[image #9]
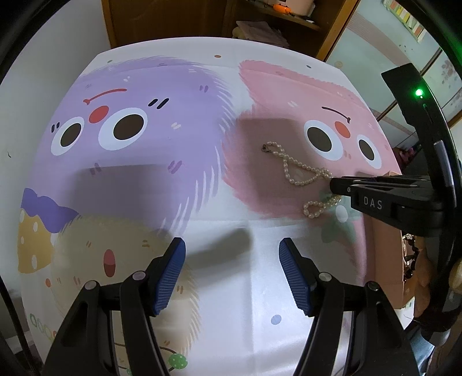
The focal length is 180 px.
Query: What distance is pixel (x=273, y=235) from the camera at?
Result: 15.7 cm
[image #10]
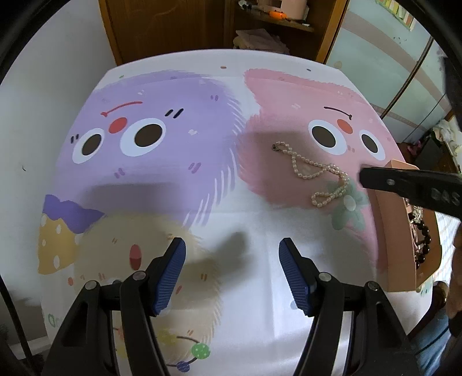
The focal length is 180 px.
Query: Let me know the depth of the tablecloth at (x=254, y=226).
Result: 16.7 cm
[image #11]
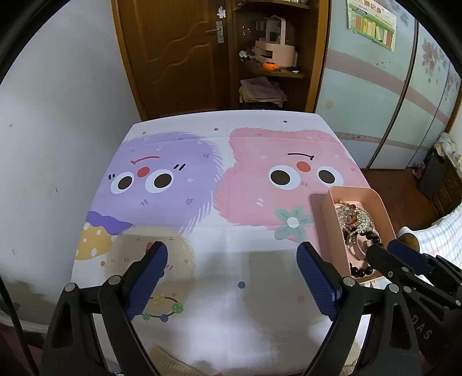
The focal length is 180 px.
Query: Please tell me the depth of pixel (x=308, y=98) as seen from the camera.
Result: 76.1 cm
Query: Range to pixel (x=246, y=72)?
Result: 116.5 cm
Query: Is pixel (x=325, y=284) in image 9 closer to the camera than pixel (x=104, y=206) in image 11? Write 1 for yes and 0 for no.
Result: 1
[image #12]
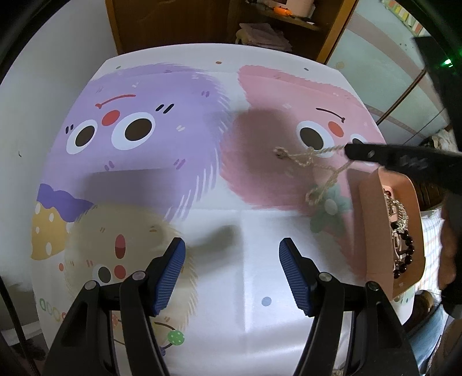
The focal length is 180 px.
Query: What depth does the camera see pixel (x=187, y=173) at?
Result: 18.9 cm
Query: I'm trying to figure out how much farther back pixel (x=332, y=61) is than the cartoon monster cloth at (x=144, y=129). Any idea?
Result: 36.6 cm
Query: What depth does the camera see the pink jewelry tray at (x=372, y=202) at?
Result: 17.9 cm
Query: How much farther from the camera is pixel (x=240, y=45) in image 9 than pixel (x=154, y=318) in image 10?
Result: 15.5 cm
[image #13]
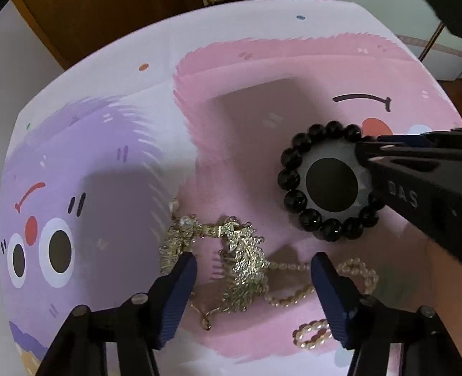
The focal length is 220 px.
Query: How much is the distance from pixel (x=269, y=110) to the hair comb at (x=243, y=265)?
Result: 12.0 cm
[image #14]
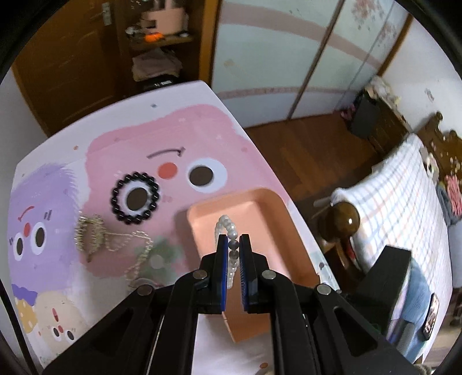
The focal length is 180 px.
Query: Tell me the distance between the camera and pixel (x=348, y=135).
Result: 152.1 cm
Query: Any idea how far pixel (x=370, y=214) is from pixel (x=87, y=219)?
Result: 77.4 cm
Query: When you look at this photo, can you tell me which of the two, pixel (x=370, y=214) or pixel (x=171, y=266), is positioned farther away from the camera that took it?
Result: Pixel (x=370, y=214)
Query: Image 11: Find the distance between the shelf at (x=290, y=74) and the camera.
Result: 72.3 cm
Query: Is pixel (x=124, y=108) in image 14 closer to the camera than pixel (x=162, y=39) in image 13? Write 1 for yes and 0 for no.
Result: 0
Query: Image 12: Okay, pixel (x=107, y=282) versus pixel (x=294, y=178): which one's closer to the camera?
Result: Pixel (x=107, y=282)
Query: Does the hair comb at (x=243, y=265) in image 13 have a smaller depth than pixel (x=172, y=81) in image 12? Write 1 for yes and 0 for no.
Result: 1
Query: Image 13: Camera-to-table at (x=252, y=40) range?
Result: 20.6 cm
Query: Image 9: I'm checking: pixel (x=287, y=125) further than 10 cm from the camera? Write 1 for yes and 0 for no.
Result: 1
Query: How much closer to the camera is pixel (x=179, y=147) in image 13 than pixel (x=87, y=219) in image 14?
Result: 5.1 cm
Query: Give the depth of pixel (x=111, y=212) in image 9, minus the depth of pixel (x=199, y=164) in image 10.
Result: -5.0 cm
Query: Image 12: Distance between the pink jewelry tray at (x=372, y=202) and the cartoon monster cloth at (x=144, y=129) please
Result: 31.7 cm
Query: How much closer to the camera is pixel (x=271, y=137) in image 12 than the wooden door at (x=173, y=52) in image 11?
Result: 75.5 cm
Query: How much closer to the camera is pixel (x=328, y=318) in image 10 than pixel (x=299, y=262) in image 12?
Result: 3.9 cm
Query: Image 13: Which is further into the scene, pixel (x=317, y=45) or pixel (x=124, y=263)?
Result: Pixel (x=317, y=45)
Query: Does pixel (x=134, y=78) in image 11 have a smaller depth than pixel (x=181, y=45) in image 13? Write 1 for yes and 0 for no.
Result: 0
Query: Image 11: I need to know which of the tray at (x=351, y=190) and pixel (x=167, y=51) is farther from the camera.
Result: Pixel (x=167, y=51)
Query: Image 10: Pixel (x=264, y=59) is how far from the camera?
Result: 31.1 cm
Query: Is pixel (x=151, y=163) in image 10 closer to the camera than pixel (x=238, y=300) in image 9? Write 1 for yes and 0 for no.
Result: 0
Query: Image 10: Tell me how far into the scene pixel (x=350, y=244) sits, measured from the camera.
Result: 16.2 cm
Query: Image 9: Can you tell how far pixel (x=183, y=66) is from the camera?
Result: 22.5 cm
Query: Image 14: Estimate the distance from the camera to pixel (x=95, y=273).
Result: 19.0 cm
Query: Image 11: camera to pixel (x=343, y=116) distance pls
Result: 85.7 cm
